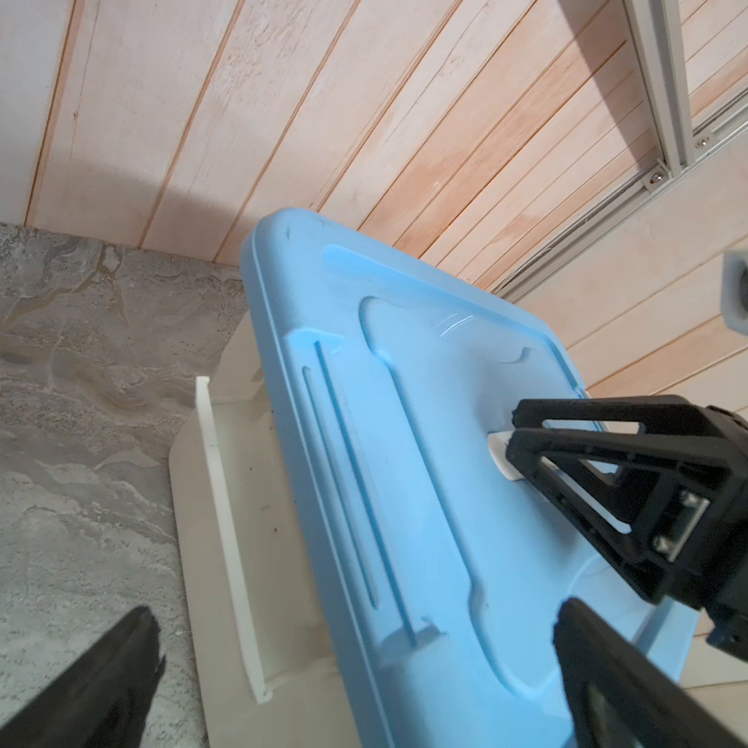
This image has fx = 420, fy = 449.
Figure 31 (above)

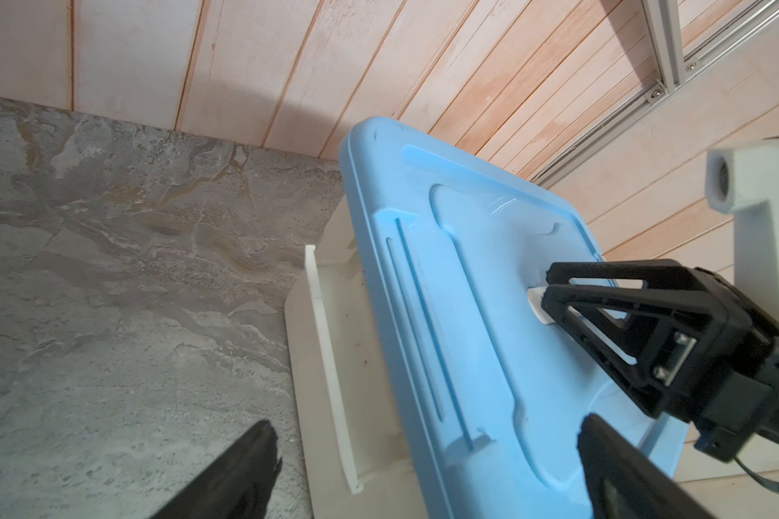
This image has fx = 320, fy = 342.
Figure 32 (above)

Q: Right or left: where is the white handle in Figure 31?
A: right
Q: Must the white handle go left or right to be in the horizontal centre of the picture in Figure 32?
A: left
